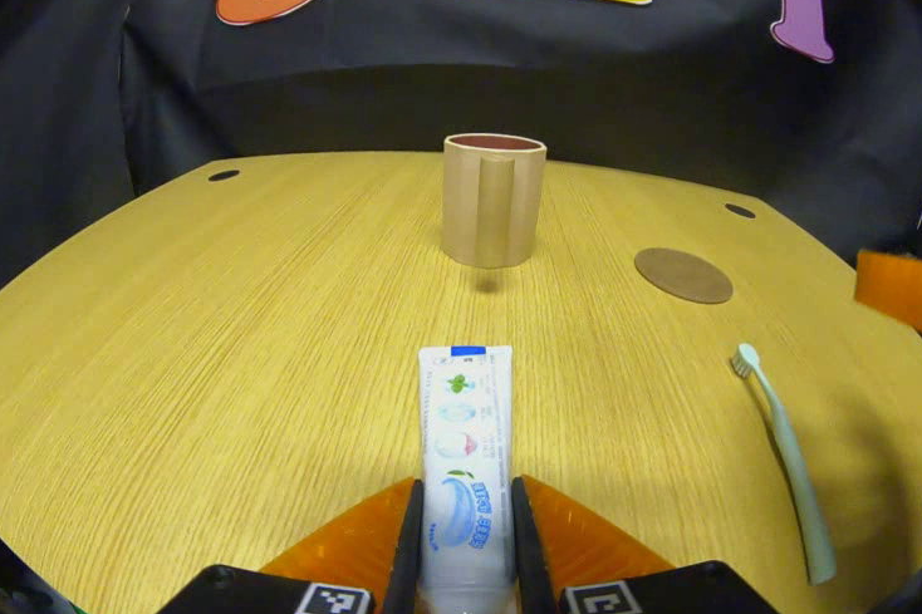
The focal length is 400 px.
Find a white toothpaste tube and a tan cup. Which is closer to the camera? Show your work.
White toothpaste tube: at (466, 373), depth ≈ 14.8 cm
Tan cup: at (494, 162), depth ≈ 22.7 cm
Comparison: 14.8 < 22.7
Closer: white toothpaste tube
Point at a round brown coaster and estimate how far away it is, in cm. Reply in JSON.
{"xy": [678, 273], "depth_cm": 31.1}
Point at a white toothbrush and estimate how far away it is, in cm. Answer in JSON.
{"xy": [745, 360], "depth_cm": 20.8}
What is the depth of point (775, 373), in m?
0.216
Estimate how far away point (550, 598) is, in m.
0.070
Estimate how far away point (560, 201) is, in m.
0.431
